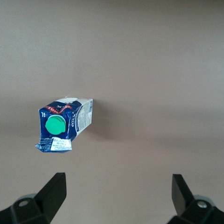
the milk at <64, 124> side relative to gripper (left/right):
left
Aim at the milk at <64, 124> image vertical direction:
up
